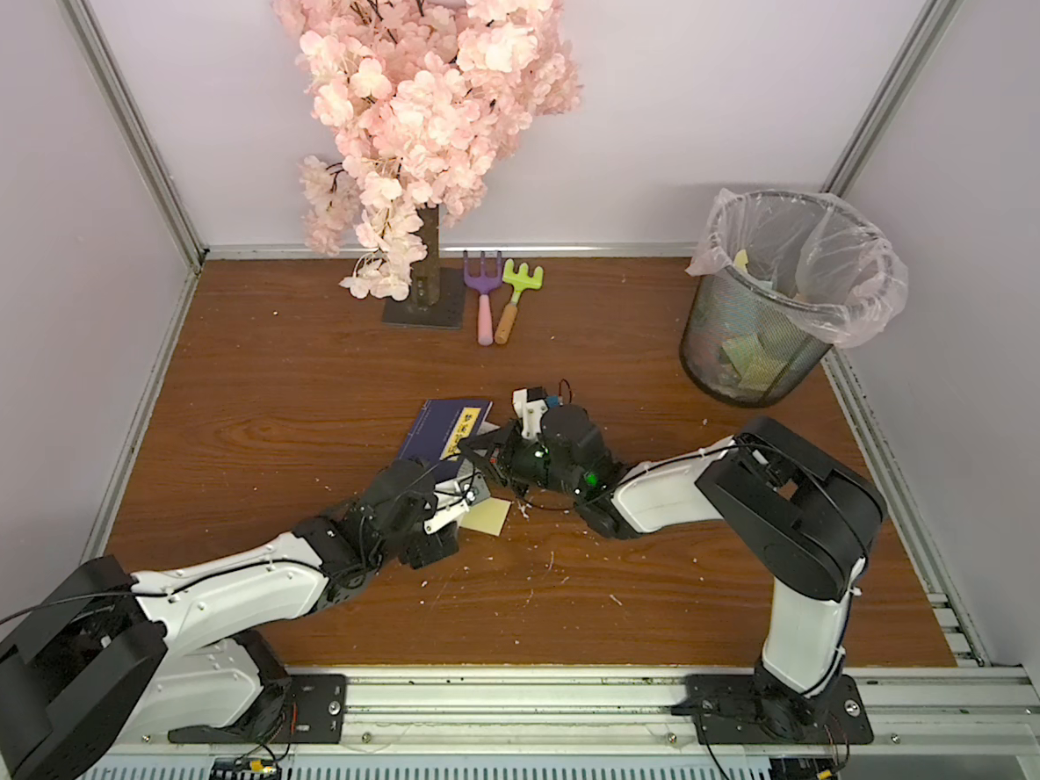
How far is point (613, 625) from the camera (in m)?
0.813
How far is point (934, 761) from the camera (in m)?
0.718
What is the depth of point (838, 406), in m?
1.020
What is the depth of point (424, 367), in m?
1.081
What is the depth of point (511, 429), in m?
0.831
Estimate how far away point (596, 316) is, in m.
1.125
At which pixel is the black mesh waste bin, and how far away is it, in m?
(740, 343), 0.941 m
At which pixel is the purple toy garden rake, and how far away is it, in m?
(483, 283), 1.187 m
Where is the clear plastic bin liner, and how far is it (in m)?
(818, 261), 0.949 m
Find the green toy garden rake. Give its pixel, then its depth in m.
(518, 282), 1.187 m
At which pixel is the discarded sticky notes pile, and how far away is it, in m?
(758, 370), 0.917 m
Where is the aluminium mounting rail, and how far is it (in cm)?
(402, 738), 74.0 cm
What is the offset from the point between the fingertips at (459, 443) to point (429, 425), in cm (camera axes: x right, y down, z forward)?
-4.7, -1.1, 7.5
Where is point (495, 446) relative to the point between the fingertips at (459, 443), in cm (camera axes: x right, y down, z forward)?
4.6, -1.5, -9.0
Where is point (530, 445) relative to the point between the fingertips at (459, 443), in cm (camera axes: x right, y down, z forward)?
9.1, -1.3, -7.9
